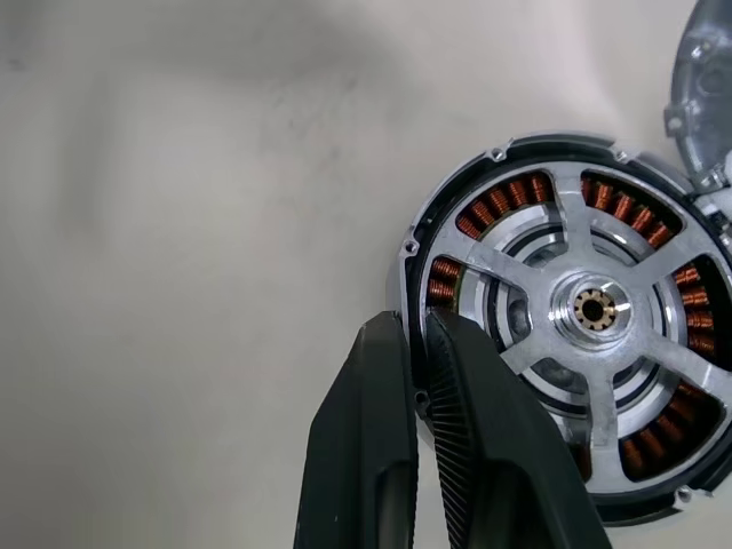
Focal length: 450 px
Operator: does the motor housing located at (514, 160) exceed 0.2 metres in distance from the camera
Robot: No
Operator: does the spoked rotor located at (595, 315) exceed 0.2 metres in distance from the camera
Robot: No
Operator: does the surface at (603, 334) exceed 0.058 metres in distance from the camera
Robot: Yes
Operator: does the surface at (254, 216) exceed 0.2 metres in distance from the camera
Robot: No
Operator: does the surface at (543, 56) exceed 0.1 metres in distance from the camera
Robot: Yes
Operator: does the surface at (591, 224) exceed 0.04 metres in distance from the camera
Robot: Yes
